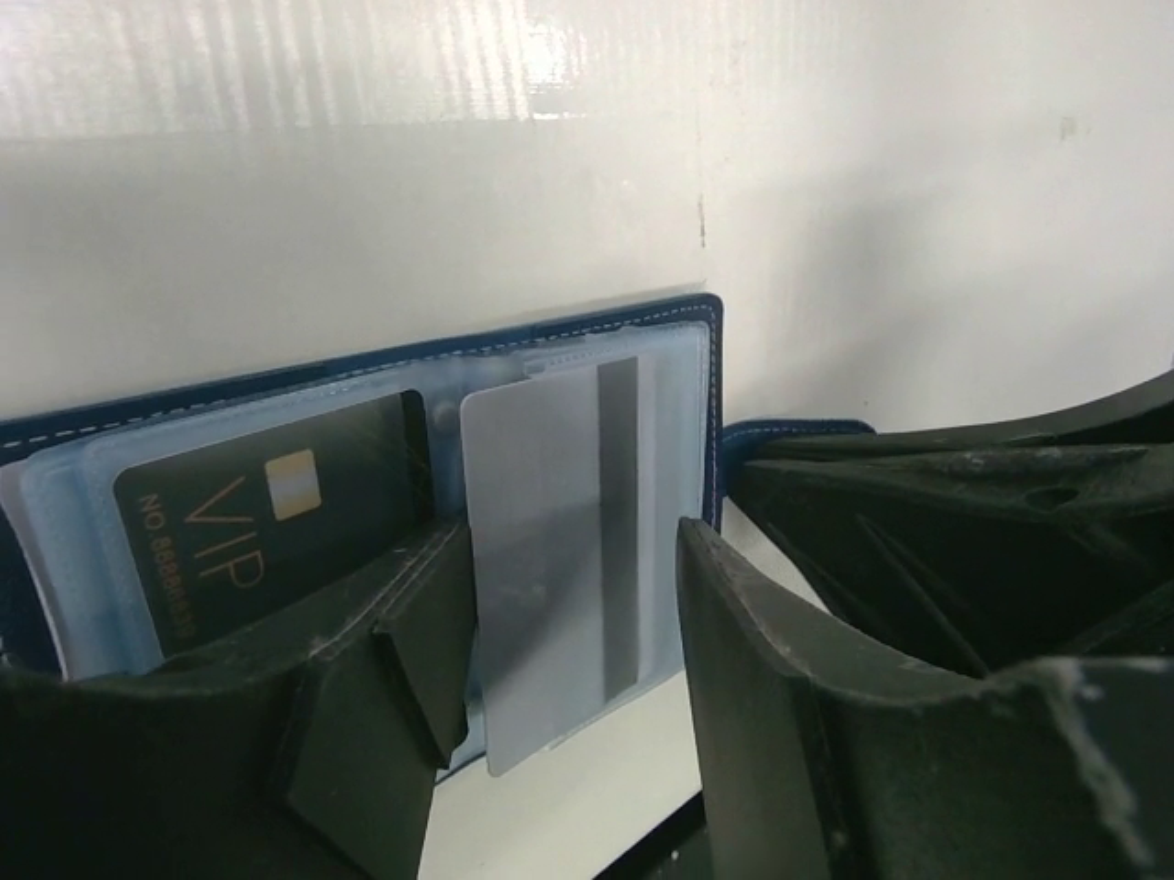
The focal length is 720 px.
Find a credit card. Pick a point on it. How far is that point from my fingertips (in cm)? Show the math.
Where the fingertips would meet: at (572, 525), depth ≈ 15.0 cm
Credit card: at (243, 523), depth ≈ 12.0 cm
Ahead = object depth - fingertip depth = 12.0 - 15.0 = -3.0 cm
Right of the fingertips ≈ -5.4 cm
Down from the fingertips ≈ -0.3 cm
Straight-line distance = √(ahead² + right² + down²) = √((-3.0)² + (-5.4)² + (-0.3)²) = 6.2 cm
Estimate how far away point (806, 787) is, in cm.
5.8
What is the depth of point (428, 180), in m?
0.13
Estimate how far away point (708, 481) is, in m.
0.19
